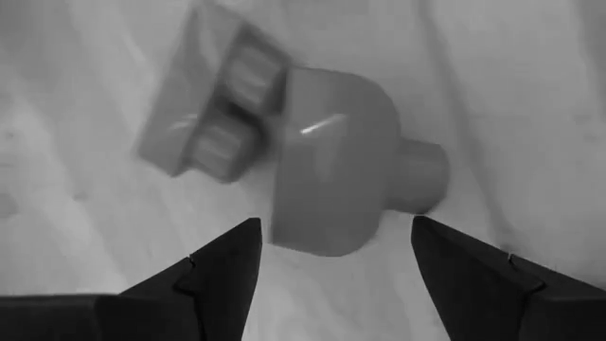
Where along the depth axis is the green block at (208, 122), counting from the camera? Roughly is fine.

That's 115 millimeters.

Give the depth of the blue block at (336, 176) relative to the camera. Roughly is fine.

102 millimeters.

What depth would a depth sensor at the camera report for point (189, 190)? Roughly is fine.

151 millimeters from the camera.

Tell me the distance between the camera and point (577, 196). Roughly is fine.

The depth is 117 millimeters.

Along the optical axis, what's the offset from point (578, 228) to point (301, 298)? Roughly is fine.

By about 33 millimeters.

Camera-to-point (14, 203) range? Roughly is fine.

Looks like 177 millimeters.

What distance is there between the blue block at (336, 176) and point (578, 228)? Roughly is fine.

Looks like 101 millimeters.

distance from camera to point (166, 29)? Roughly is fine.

135 millimeters or so.

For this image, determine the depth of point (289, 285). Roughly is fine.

Around 152 millimeters.

